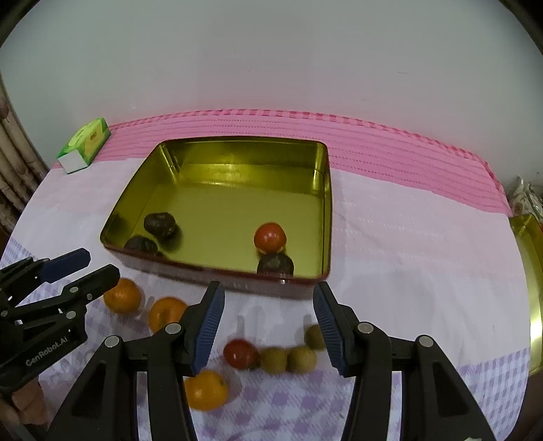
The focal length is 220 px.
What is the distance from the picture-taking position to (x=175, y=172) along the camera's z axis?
0.984 ft

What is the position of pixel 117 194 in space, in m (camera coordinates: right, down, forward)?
(-0.248, -0.045, 0.286)

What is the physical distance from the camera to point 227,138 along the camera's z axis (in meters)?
0.266

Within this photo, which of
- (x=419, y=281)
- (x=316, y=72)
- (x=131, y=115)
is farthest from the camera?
(x=131, y=115)

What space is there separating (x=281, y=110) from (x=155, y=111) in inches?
11.87

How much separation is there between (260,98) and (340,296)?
0.370 meters

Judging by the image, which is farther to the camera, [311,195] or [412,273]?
[311,195]

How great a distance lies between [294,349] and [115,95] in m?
0.641

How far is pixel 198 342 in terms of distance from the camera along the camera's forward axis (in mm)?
68

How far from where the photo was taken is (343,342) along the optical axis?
6.7cm

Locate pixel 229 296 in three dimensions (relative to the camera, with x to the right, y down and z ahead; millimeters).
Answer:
(-39, 71, 194)

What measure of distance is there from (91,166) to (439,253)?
64.1 centimetres

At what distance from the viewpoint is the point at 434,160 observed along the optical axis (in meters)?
0.300

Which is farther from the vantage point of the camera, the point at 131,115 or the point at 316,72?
the point at 131,115

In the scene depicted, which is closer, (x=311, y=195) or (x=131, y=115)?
(x=311, y=195)

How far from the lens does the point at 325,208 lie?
22.4 cm

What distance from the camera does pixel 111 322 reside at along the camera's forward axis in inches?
6.79

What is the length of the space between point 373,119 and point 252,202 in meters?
0.295

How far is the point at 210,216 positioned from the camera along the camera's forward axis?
250mm

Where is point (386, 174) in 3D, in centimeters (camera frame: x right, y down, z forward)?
(16.9, -7.0, 28.4)

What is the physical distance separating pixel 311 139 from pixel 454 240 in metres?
0.266

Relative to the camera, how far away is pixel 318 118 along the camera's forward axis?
0.366m

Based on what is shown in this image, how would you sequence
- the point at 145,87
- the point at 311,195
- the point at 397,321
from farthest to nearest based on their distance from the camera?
1. the point at 145,87
2. the point at 311,195
3. the point at 397,321
